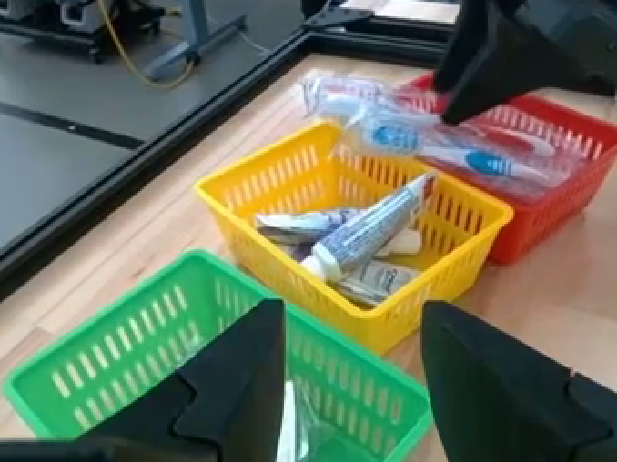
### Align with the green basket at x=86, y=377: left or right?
left

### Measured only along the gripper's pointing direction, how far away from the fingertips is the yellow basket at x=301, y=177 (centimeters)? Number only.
28.9

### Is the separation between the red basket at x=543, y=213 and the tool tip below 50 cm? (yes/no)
yes

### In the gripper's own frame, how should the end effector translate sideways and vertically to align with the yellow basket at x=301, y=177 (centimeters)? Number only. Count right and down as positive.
-1.3, 4.8

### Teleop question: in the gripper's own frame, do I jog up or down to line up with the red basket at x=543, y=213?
down

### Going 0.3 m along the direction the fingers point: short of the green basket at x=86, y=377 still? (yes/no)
no

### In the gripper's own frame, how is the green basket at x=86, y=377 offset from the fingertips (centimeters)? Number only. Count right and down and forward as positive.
-11.3, 10.5, 13.9

